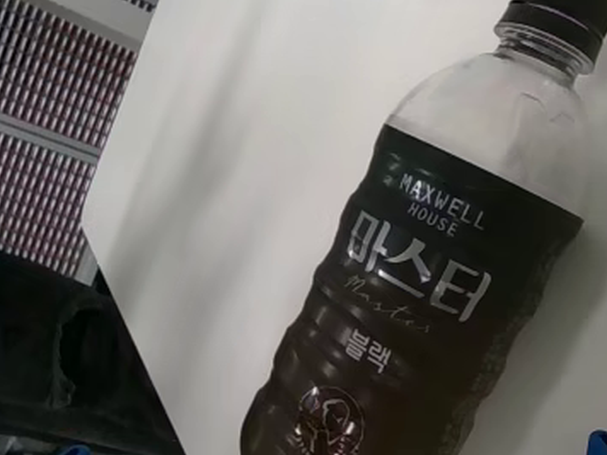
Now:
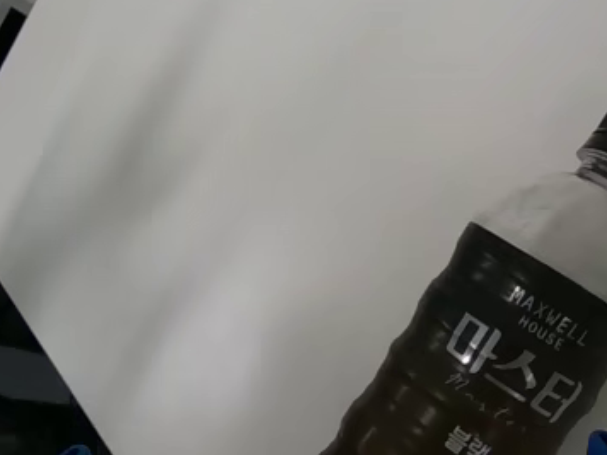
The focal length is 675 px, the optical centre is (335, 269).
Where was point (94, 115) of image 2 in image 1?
[176, 128]
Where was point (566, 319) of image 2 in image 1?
[457, 200]
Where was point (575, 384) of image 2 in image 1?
[480, 274]
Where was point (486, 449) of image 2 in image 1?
[387, 352]
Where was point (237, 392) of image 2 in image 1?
[263, 357]
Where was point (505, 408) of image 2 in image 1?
[403, 306]
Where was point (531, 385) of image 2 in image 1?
[426, 278]
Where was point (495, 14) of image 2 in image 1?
out of view
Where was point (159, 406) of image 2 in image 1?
[208, 381]
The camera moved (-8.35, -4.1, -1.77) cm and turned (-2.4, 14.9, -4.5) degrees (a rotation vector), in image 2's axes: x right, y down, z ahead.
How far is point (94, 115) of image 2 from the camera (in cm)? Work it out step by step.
Same point in image 1: (176, 128)
Lens distortion: small
With the camera's turn undone = (176, 128) rotated by (2.4, -14.9, 4.5) degrees = (-14, 61)
Shift in x = -14 - 94 = -108 px
Pixels from centre = -14 - 335 = -349 px
Depth = (focal length × move right - pixels from centre × move ahead) / shift = (675 × (-8.35) - (-349) × (-1.77)) / (-108) = (-5636.25 - 617.73) / (-108) = -6253.98 / (-108) = 57.9 cm
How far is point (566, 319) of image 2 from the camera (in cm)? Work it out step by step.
Same point in image 1: (457, 200)
Lens distortion: small
With the camera's turn undone = (457, 200) rotated by (2.4, -14.9, 4.5) degrees = (286, 175)
Shift in x = 286 - 566 = -280 px
Pixels from centre = 286 - 335 = -49 px
Depth = (focal length × move right - pixels from centre × move ahead) / shift = (675 × (-8.35) - (-49) × (-1.77)) / (-280) = (-5636.25 - 86.73) / (-280) = -5722.98 / (-280) = 20.4 cm
